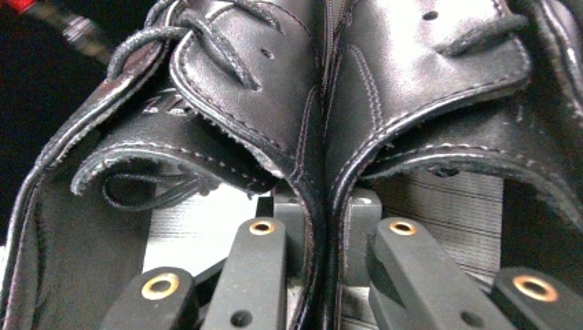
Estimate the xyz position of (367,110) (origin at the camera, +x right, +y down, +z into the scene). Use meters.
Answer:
(0.022, -0.016, 0.087)

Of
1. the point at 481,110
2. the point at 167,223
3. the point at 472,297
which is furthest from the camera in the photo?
the point at 167,223

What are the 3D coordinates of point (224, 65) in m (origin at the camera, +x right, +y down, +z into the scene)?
(-0.019, -0.029, 0.088)

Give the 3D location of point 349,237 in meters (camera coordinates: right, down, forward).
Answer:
(0.017, 0.021, 0.085)

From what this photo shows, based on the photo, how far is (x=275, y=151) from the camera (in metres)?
0.082

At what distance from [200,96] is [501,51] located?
7.9 centimetres

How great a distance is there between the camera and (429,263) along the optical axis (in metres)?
0.064

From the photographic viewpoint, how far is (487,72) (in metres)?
0.074

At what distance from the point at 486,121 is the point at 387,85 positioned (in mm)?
27

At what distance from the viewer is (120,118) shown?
87mm

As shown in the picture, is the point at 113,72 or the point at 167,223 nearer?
the point at 113,72

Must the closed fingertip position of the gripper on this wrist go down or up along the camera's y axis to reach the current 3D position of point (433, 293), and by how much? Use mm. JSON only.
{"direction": "down", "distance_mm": 18}

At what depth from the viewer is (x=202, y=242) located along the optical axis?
185mm

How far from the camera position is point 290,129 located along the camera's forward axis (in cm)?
9.0

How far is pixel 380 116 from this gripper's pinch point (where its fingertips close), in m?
0.040

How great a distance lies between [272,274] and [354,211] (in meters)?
0.032

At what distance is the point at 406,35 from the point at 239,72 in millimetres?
52

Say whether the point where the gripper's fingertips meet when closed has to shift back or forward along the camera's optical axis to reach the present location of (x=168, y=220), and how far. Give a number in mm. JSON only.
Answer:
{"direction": "forward", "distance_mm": 79}

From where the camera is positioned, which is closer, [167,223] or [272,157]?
[272,157]

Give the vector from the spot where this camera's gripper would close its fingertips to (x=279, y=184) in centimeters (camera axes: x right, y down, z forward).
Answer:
(-1.2, 0.0, -2.0)

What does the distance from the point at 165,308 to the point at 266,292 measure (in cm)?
1.8

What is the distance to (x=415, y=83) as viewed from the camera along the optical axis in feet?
0.264

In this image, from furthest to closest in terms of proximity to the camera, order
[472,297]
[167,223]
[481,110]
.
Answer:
1. [167,223]
2. [481,110]
3. [472,297]

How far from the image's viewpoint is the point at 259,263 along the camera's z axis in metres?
0.064

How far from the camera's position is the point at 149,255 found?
186mm

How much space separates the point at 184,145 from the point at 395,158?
5.7 cm

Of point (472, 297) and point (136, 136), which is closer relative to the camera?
point (472, 297)
